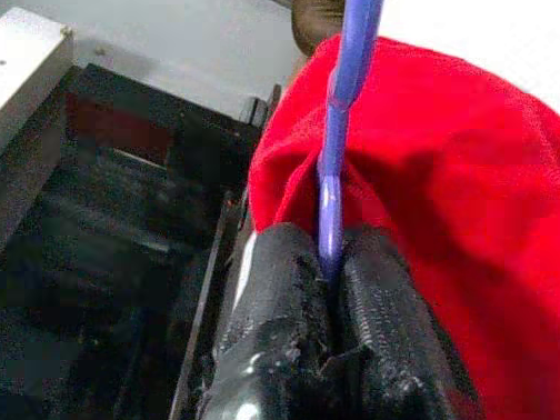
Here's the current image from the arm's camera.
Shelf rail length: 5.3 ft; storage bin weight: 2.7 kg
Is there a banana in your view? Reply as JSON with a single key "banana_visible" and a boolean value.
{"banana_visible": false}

the depth at the spot at pixel [329, 332]?
Judging by eye, the spot at pixel [329, 332] is 2.6 in from the camera.

What's the depth to the red cloth @ [468, 229]?
Relative to the camera, the red cloth @ [468, 229] sits at a depth of 4.6 in.

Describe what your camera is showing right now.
Two black gripper fingers are pointed at a purple rod-like object lying against bright red fabric, with a dark, black-surfaced area to the left and a white surface at the upper right.

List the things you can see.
Black gripper fingers, a purple rod-like object, red fabric, a dark area on the left and white surfaces.

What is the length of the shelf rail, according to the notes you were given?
5.3 ft

